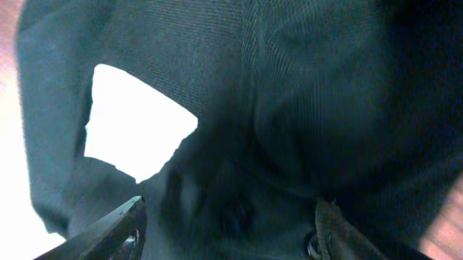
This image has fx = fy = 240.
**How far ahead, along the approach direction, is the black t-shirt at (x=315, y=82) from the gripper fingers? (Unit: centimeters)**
2.7

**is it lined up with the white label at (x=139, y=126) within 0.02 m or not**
No

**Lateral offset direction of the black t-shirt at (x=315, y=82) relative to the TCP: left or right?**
right

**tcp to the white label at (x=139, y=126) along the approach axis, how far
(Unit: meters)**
0.043

